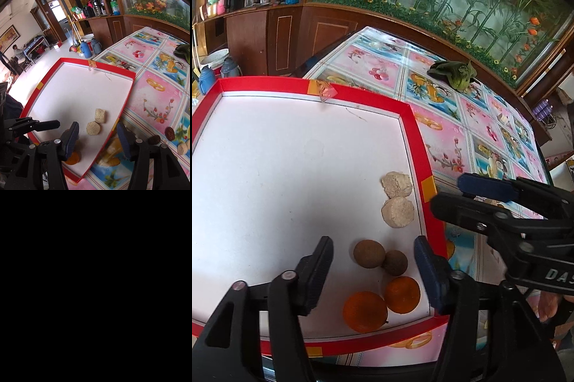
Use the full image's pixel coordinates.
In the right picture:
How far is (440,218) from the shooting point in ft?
0.372

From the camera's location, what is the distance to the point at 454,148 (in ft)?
0.895

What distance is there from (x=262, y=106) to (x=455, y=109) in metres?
0.353

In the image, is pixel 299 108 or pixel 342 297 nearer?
pixel 342 297

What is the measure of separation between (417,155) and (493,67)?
1.471 meters

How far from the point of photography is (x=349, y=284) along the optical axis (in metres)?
0.132

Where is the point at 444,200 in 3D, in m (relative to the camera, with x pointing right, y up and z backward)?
(0.038, -0.006, -0.108)

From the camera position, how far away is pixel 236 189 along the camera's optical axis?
121 mm

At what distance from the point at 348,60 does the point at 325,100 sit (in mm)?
169

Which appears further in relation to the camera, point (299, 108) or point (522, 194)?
point (299, 108)

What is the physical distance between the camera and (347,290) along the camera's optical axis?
12.9 centimetres

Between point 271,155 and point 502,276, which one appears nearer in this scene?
point 271,155

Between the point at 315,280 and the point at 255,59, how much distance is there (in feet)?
5.231

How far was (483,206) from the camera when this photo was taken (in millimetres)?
93

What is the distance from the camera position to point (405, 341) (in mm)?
130

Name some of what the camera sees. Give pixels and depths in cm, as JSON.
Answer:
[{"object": "red-rimmed white tray", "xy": [412, 141], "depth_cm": 21.7}]

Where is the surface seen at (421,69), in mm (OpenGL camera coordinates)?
(103, 310, -380)

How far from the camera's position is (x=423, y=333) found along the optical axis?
113 mm
